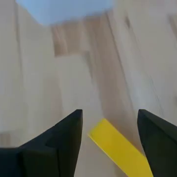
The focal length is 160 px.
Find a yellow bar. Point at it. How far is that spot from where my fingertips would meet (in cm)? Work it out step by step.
Where the fingertips would meet: pixel (111, 116), depth ≈ 10.9 cm
Yellow bar: pixel (121, 152), depth ≈ 15.9 cm
Forward = object depth - fingertip depth = 15.9 - 10.9 = 5.0 cm
Right of the fingertips ≈ 1.5 cm
Down from the fingertips ≈ 4.5 cm
Straight-line distance = sqrt(forward^2 + right^2 + down^2) = sqrt(5.0^2 + 1.5^2 + 4.5^2) = 6.9 cm
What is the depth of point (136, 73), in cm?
19.2
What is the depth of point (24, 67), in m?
0.202
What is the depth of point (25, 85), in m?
0.195
